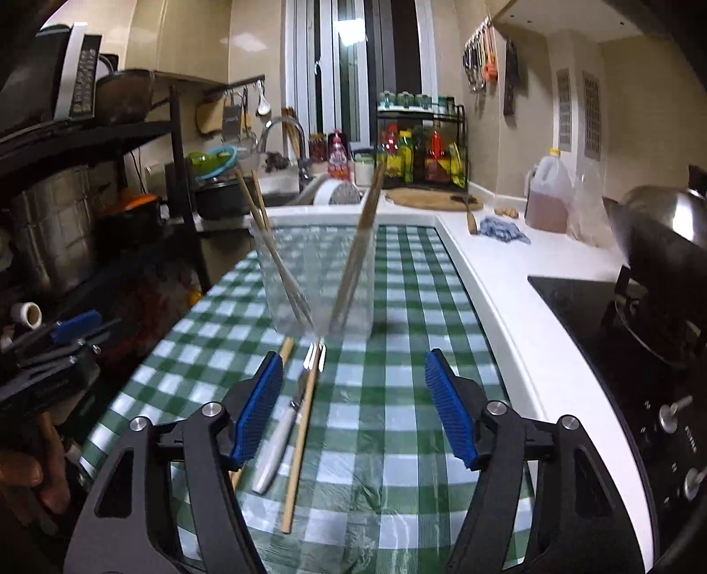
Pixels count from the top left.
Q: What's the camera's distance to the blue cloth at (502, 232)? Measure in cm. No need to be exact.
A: 54 cm
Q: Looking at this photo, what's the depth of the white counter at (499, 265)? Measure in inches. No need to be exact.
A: 17 in
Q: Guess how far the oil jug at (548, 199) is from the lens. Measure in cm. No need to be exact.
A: 58 cm
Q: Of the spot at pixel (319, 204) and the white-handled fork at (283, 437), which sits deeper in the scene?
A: the spot at pixel (319, 204)
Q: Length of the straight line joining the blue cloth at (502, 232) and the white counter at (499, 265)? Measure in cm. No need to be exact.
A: 17 cm
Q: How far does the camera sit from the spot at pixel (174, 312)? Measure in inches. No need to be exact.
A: 34 in
